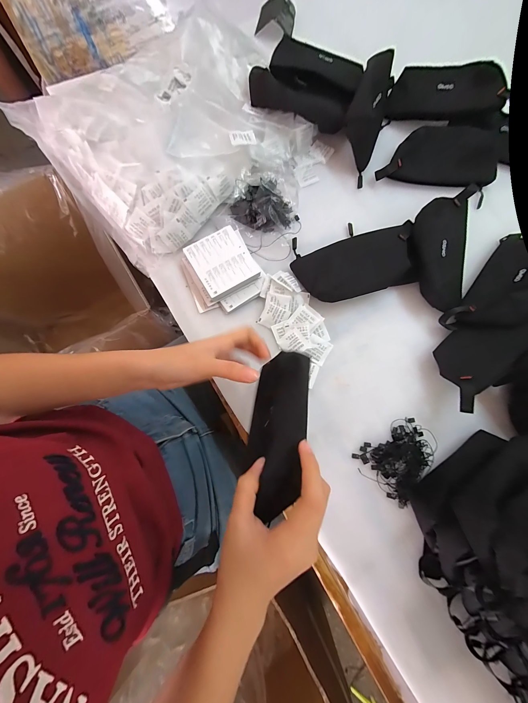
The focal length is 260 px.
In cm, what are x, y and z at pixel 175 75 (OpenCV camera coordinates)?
(-15.6, -48.9, 46.1)

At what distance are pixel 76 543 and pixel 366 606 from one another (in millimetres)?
370

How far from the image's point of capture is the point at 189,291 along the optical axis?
0.446 metres

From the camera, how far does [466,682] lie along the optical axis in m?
0.324

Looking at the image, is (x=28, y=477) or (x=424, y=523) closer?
(x=28, y=477)

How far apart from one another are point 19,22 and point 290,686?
1852 millimetres

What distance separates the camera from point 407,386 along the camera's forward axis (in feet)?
1.381

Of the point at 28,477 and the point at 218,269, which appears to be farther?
the point at 218,269

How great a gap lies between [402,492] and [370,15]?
3.698ft

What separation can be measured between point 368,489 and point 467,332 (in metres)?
0.288

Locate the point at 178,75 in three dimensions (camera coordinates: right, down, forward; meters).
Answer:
(-0.154, -0.499, 0.471)

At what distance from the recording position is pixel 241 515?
0.218 metres

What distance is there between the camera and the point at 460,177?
0.488 m

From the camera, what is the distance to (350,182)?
0.496 metres

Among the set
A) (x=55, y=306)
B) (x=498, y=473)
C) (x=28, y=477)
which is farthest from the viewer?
(x=55, y=306)

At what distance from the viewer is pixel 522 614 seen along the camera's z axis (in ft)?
0.861

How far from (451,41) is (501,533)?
46.74 inches

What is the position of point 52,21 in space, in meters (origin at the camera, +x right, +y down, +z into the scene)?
(-0.476, -0.744, 0.586)

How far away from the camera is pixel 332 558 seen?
1.207ft

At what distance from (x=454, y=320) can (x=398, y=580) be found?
0.395m

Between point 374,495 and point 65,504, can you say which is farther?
point 374,495

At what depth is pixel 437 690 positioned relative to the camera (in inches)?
12.83

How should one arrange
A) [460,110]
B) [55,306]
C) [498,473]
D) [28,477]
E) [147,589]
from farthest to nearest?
[55,306], [460,110], [498,473], [147,589], [28,477]
